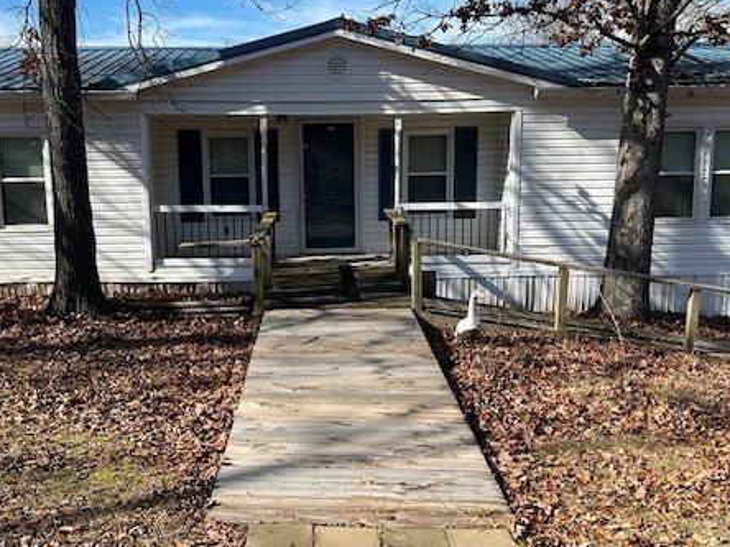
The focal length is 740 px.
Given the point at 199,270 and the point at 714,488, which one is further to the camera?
the point at 199,270

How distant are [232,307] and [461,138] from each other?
541cm

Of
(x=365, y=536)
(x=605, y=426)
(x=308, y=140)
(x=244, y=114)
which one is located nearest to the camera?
(x=365, y=536)

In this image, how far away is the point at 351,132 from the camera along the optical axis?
13.2 metres

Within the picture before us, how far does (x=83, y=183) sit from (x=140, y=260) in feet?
7.56

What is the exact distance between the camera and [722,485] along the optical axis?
17.3 ft

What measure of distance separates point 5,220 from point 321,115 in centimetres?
518

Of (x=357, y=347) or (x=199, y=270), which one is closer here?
(x=357, y=347)

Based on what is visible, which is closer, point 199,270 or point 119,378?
point 119,378

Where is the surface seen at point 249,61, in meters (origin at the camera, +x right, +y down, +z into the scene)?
(-1.71, -3.12, 10.93)

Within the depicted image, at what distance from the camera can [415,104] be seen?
11483 mm

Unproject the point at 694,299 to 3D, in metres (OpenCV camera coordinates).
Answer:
(3.84, 0.31, 8.87)

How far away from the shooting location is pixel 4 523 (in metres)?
4.36

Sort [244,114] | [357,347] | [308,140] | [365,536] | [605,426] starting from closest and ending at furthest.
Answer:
[365,536] < [605,426] < [357,347] < [244,114] < [308,140]

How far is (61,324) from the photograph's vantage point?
8.99m

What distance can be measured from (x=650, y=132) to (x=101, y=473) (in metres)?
8.27

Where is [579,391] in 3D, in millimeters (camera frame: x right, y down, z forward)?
(2075, 1151, 7272)

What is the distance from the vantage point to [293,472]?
5.21 meters

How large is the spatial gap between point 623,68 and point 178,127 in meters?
7.48

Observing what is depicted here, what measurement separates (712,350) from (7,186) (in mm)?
10221

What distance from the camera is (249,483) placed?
497 centimetres

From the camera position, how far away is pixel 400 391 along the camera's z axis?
6.91 metres

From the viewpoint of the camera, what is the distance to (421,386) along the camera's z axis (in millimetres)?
7078
